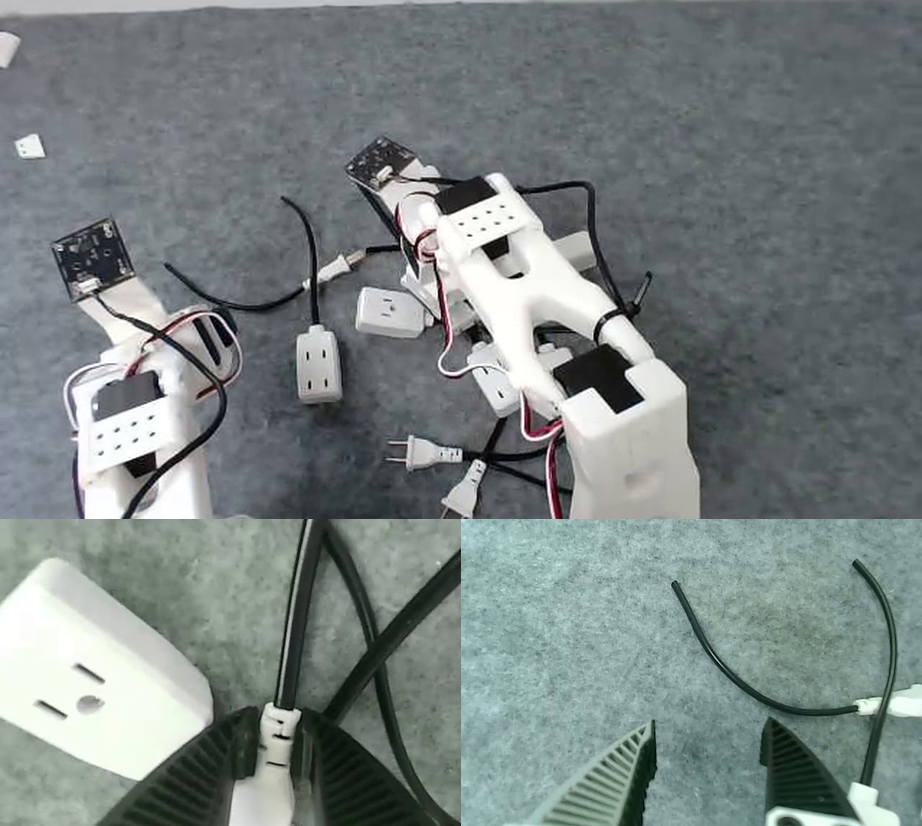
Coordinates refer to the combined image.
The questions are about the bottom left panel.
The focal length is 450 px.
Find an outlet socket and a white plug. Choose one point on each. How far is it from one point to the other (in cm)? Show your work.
Outlet socket: at (78, 680), depth ~ 10.4 cm
White plug: at (263, 804), depth ~ 12.5 cm
Difference in the image plane ~ 5.5 cm
Depth difference = 12.5 - 10.4 = 2.1 cm
Straight-line distance = sqrt(difference in the image plane**2 + depth difference**2) = sqrt(5.5**2 + 2.1**2) = 5.9 cm
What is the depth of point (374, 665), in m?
0.122
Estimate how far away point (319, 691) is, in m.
0.127
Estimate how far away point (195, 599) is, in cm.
11.7
